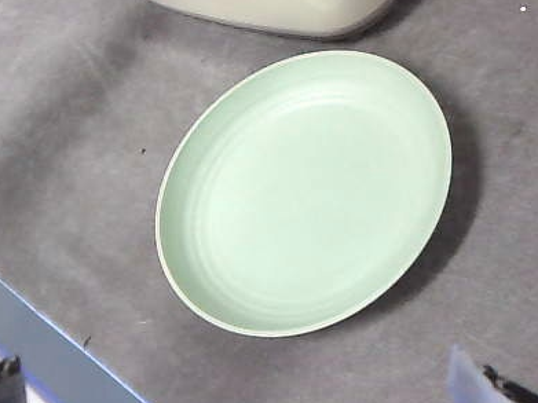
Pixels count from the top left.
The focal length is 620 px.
Question: Wider than 40 centimetres? I mean the pale green plate located at (306, 186).
Answer: no

